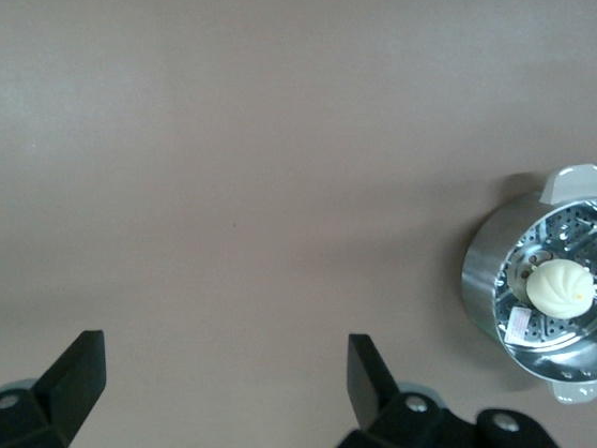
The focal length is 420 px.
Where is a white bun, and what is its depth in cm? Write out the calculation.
Position in the image: (559, 286)
Opposite edges: (560, 259), (560, 318)
Span in pixels = 318 − 259 = 59 px
Actual span ≈ 7.9 cm
Distance = focal length × actual span ÷ span in pixels = 420 × 7.9 ÷ 59 = 56.2 cm
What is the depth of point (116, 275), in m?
0.56
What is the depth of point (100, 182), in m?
0.53
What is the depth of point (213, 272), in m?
0.56
